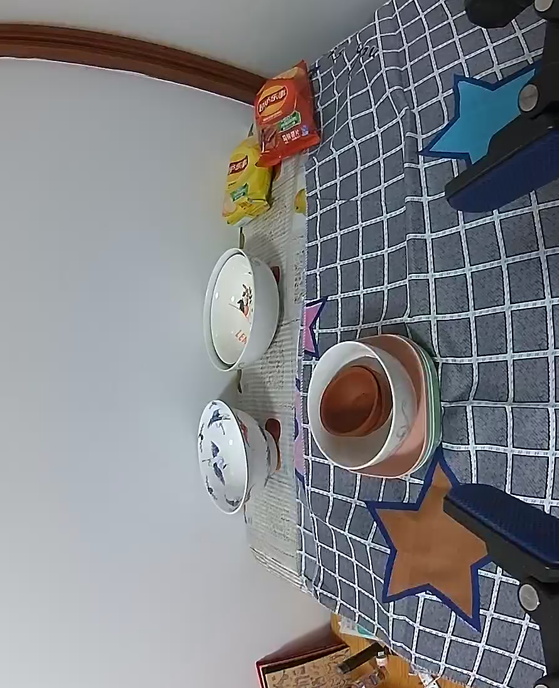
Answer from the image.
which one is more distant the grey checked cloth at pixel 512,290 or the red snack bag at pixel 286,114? The red snack bag.
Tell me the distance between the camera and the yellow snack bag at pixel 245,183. Around 63.6cm.
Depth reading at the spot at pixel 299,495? Around 52.6cm.
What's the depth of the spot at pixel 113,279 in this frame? Around 63.0cm.
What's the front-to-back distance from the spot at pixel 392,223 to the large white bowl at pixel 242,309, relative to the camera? Around 26.8cm.
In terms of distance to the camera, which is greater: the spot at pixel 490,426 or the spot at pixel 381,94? The spot at pixel 381,94.
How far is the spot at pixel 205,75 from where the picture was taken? Around 69.6cm.
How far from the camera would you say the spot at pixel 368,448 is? Around 35.1cm.
